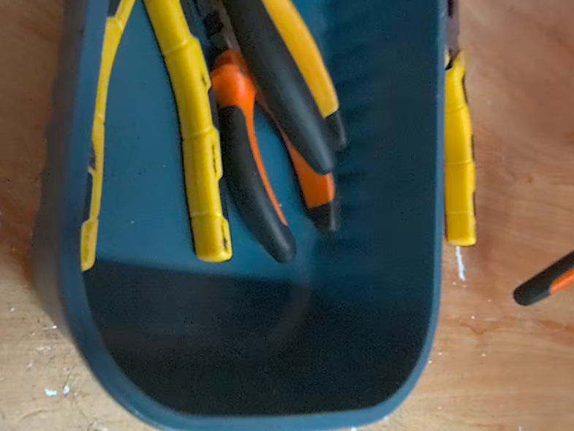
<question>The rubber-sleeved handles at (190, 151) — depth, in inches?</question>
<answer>~8.0 in</answer>
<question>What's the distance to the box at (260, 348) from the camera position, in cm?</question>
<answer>~22.9 cm</answer>
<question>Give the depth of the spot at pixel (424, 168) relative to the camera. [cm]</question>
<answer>~23.1 cm</answer>
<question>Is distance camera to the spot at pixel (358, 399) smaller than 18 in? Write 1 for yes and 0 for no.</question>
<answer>1</answer>
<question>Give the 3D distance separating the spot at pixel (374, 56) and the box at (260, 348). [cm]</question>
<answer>~14.3 cm</answer>
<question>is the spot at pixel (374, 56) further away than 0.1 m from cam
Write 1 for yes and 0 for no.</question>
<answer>1</answer>
